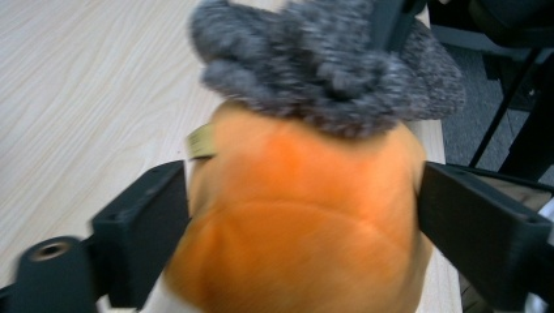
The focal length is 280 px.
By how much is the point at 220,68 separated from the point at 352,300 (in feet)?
0.307

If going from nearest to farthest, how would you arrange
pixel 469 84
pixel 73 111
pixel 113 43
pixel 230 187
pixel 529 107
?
pixel 230 187
pixel 73 111
pixel 113 43
pixel 529 107
pixel 469 84

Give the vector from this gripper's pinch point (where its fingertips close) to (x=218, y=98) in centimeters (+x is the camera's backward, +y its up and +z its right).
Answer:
(-14.9, 6.1, -6.4)

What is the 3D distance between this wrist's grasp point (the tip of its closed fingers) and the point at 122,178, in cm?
16.7

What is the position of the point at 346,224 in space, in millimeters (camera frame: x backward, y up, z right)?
(-88, -21, 22)

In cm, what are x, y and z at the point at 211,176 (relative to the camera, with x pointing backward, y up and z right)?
(-9.1, -0.6, -2.1)

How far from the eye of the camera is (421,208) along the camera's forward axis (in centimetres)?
9.2

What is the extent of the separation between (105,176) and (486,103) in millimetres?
1330

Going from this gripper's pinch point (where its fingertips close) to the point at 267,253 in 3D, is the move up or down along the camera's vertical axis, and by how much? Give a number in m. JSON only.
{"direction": "down", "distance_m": 0.023}

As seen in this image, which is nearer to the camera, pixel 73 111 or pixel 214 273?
pixel 214 273

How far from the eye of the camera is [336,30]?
0.304ft

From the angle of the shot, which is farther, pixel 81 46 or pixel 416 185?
pixel 81 46

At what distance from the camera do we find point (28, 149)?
0.783 feet

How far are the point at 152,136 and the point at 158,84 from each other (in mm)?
66

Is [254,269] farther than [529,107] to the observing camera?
No

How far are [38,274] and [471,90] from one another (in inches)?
55.78

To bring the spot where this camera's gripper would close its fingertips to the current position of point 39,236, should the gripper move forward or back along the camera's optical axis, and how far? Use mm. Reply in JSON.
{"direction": "forward", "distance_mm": 81}

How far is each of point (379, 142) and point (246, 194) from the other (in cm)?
5.1

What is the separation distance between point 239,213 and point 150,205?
0.032 metres

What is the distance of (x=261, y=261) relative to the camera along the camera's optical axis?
0.295 feet

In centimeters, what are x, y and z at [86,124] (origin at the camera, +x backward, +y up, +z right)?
(-25.1, 2.9, -17.0)

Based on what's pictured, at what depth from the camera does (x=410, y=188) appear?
90 millimetres

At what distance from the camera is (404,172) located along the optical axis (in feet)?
0.292

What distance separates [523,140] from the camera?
0.414 metres

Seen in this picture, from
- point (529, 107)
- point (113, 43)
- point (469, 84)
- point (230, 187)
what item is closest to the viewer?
point (230, 187)

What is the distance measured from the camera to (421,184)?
9.2cm

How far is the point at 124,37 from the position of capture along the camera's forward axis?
12.82 inches
